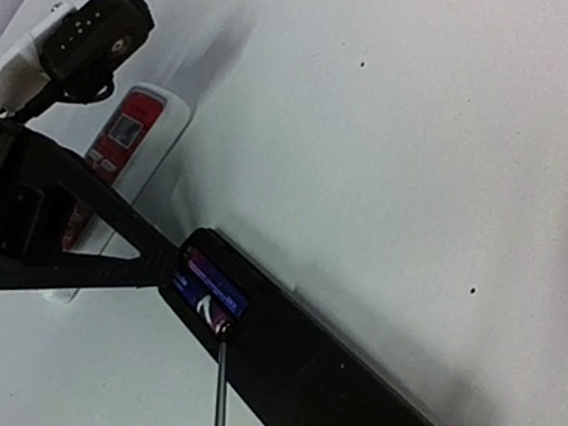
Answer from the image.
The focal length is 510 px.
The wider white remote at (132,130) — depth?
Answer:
26.5 cm
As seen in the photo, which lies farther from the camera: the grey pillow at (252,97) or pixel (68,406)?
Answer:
not visible
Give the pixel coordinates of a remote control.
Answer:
(339,411)
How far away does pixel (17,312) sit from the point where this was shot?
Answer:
28.8 cm
